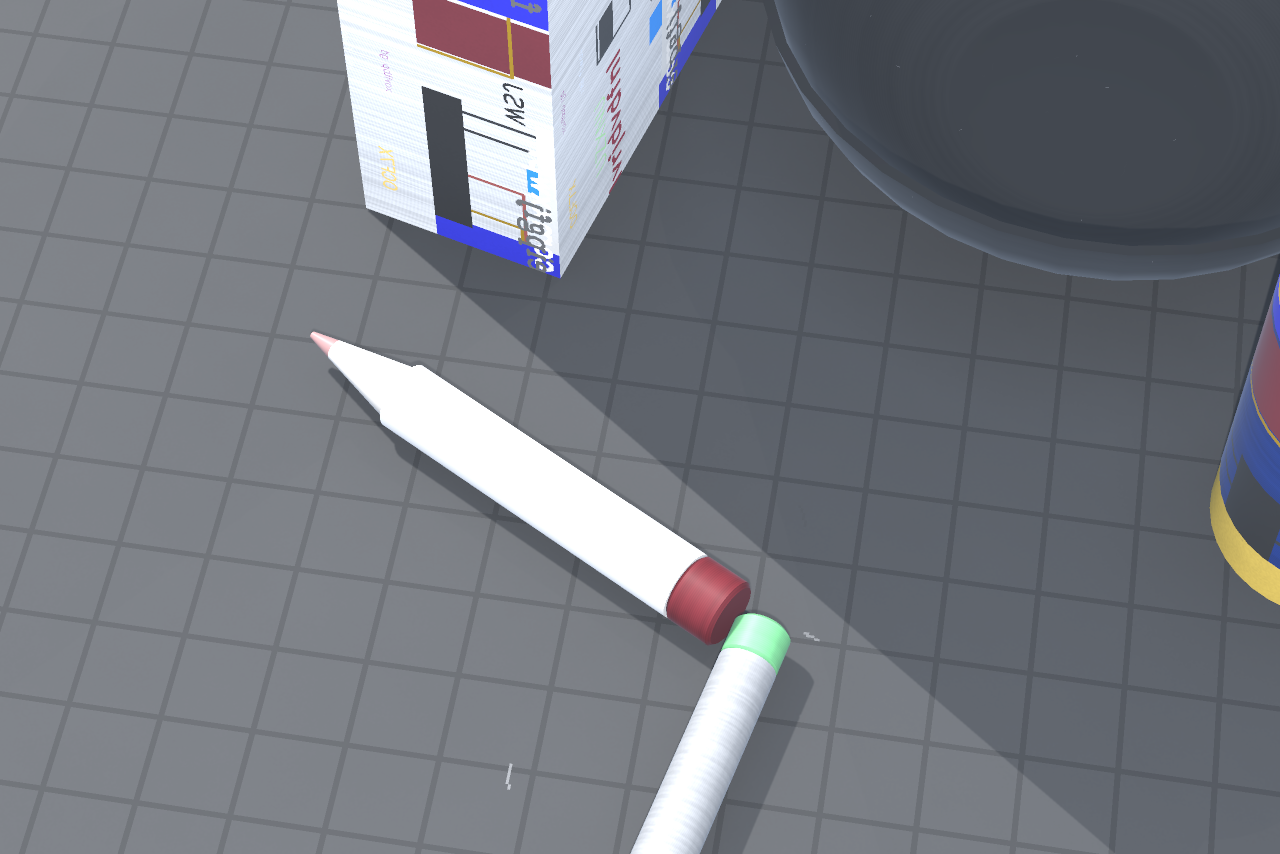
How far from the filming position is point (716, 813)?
25.68 inches

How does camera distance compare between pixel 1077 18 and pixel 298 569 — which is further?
pixel 1077 18

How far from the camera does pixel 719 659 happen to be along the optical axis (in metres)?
0.67

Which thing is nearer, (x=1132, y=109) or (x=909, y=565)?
(x=909, y=565)

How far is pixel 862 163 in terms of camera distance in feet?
2.30

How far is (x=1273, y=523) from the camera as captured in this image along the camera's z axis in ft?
2.19

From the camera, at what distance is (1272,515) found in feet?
2.19

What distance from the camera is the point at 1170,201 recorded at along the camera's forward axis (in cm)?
75.7

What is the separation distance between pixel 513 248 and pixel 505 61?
77 mm

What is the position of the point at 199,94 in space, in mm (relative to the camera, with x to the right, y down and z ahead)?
(-125, -95, 785)

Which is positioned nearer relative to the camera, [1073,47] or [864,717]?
[864,717]

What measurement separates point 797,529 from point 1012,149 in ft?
0.45

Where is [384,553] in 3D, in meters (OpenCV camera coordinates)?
(-0.065, 0.032, 0.701)

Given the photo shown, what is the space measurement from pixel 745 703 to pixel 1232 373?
0.553 feet

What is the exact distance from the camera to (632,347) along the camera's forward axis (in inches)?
28.96

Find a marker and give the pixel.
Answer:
(547, 492)

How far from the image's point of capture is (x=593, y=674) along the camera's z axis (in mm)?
681

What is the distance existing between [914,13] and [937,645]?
0.657 ft
